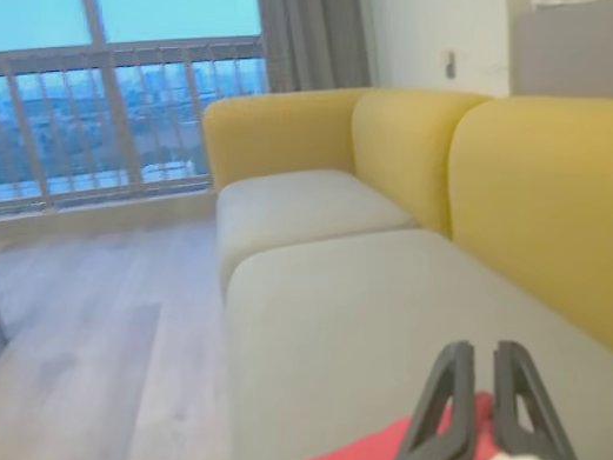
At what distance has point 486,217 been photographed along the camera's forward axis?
52.19 inches

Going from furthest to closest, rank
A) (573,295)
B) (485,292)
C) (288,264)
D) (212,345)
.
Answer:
(212,345), (288,264), (485,292), (573,295)

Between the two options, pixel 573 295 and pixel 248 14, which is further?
pixel 248 14

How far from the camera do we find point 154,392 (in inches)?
66.49

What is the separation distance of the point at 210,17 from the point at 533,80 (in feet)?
8.309

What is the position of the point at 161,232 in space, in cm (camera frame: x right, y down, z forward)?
(-75.1, 2.7, 351.0)

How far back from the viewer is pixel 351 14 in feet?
11.617

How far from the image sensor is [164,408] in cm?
158.7

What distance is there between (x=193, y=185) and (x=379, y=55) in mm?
1412

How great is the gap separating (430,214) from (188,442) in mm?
889

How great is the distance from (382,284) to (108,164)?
9.982ft

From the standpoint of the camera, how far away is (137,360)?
191.1 centimetres

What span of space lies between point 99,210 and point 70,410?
2221 millimetres

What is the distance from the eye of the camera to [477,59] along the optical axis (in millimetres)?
2000

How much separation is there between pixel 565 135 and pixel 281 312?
61.2 cm

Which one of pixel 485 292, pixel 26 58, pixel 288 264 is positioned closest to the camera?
pixel 485 292

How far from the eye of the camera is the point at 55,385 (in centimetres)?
182.8

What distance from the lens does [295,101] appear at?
276.0 centimetres

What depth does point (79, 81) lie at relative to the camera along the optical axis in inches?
148.78

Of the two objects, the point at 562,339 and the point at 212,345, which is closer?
the point at 562,339

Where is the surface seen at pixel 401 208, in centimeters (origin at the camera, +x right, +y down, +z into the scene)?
(30.5, -7.2, 188.9)

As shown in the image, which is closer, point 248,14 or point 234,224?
point 234,224

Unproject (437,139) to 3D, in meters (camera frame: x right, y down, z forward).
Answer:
(0.365, -0.260, 1.644)
